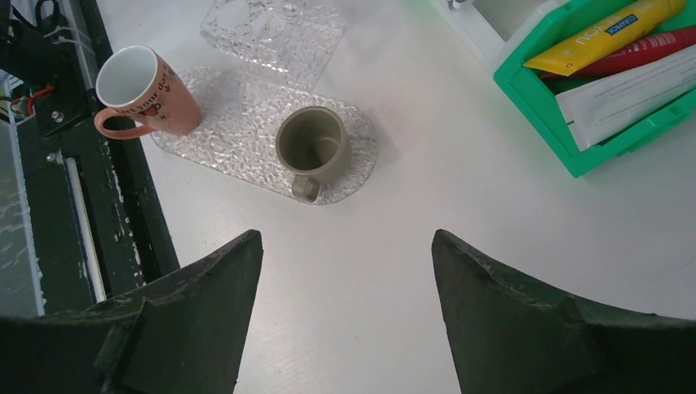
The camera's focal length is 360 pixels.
Query: How far off is the spot at (x=458, y=24) from whoever took this picture in millimetres?
Result: Depth: 344 mm.
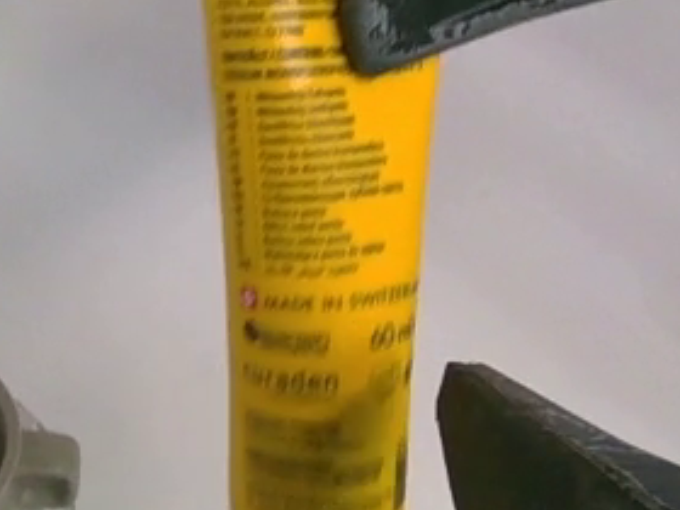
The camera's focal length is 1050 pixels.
Query: How far off is the spot at (x=601, y=501) from whoever took this picture in millimetres?
Result: Depth: 104 mm.
